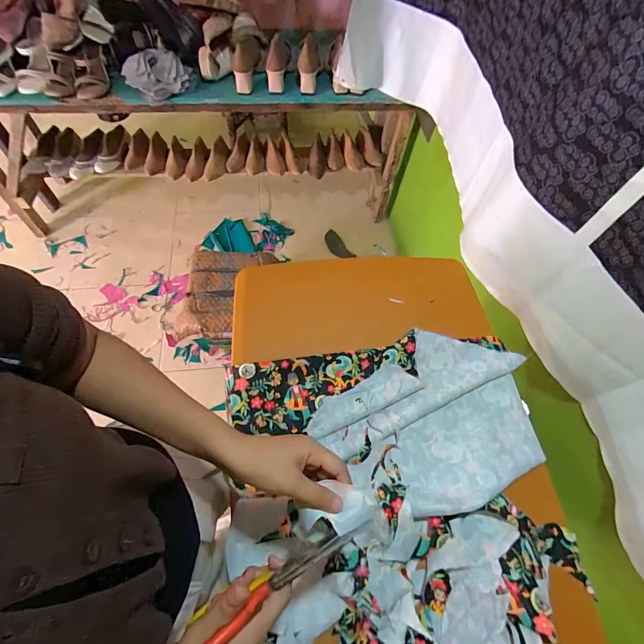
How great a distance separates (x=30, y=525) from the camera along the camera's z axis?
186 millimetres

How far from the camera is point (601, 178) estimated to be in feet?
1.74

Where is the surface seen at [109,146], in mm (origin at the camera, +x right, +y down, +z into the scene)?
(-879, -726, 1437)

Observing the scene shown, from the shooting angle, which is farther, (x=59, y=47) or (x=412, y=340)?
(x=59, y=47)

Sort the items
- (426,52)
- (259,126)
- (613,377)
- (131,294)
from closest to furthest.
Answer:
(613,377) → (426,52) → (131,294) → (259,126)

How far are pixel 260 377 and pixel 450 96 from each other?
1.01 metres

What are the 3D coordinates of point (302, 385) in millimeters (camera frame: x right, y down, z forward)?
(-32, 106, 575)

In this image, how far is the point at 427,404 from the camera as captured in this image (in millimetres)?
573

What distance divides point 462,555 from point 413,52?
4.008 ft

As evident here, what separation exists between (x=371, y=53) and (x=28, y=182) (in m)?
1.28

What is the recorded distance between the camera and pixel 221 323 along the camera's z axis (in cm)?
109.9

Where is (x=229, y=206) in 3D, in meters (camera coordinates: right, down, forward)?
(-0.440, -0.548, 1.644)

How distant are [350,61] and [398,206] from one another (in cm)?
67.3

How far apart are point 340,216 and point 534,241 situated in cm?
124.2

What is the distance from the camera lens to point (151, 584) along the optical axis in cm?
29.2

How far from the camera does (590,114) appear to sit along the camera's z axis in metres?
0.51

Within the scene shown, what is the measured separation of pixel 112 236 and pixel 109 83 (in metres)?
0.65

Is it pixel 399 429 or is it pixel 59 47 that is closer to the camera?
pixel 399 429

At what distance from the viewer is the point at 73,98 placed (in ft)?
3.36

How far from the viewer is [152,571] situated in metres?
0.29

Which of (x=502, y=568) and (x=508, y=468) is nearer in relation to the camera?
(x=502, y=568)

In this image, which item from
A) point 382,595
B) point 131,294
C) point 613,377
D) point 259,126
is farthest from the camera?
point 259,126

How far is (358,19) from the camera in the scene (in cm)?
97.0
